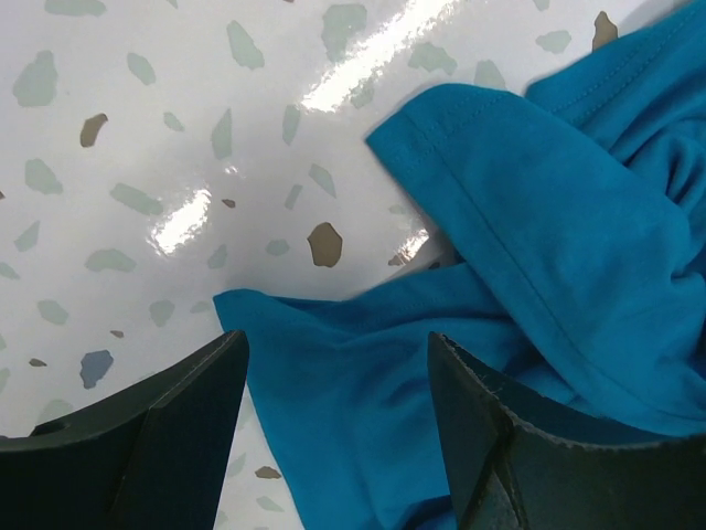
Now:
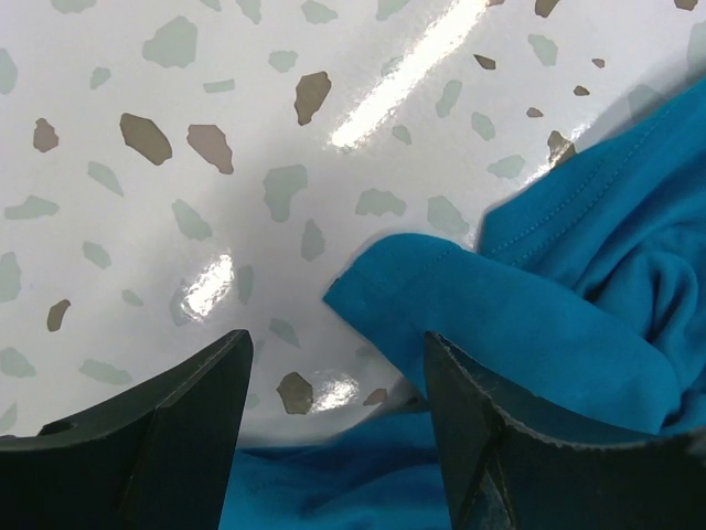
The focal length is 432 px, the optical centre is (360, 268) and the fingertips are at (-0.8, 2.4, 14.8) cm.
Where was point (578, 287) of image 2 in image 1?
[611, 154]
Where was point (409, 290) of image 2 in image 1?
[456, 137]
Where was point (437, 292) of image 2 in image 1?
[484, 136]
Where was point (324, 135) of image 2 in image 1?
out of view
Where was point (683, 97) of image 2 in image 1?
out of view
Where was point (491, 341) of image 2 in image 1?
[531, 181]
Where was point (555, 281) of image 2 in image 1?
[594, 140]
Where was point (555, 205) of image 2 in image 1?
[594, 83]
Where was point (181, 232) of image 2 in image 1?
[233, 57]
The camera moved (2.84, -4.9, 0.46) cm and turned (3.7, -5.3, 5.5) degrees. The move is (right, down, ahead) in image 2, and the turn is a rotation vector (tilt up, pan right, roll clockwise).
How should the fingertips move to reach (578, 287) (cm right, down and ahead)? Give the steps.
In image 1: (611, 154)
Lens distortion: small
Without the rotation = (611, 154) rotated by (-3.7, 5.3, -5.5) degrees = (651, 151)
Parallax in y = 151 - 287 = -136 px
Pixels from centre = 151 - 268 = -117 px
Depth = (focal length · move down - pixels from centre · move ahead) / parallax = (432 · (-4.9) - (-117) · 0.46) / (-136) = (-2116.8 - (-53.82)) / (-136) = -2062.98 / (-136) = 15.2 cm
Right of the camera = (x - centre x) · depth / focal length = (578 - 360) · 15.2 / 432 = 7.7 cm
Down from the camera = (y - centre y) · depth / focal length = (287 - 268) · 15.2 / 432 = 0.7 cm
Offset = (right, down, depth) - fingertips = (7.7, 0.7, 15.2) - (-0.8, 2.4, 14.8) = (8.5, -1.7, 0.4) cm
Between the fingers? no
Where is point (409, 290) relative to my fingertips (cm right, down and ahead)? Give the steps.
In image 1: (456, 137)
Lens distortion: small
Without the rotation = (456, 137) rotated by (-3.7, 5.3, -5.5) degrees = (485, 154)
Parallax in y = 154 - 290 = -136 px
Pixels from centre = 154 - 268 = -114 px
Depth = (focal length · move down - pixels from centre · move ahead) / parallax = (432 · (-4.9) - (-114) · 0.46) / (-136) = (-2116.8 - (-52.44)) / (-136) = -2064.36 / (-136) = 15.2 cm
Right of the camera = (x - centre x) · depth / focal length = (409 - 360) · 15.2 / 432 = 1.7 cm
Down from the camera = (y - centre y) · depth / focal length = (290 - 268) · 15.2 / 432 = 0.8 cm
Offset = (right, down, depth) - fingertips = (1.7, 0.8, 15.2) - (-0.8, 2.4, 14.8) = (2.5, -1.6, 0.4) cm
Between the fingers? maybe
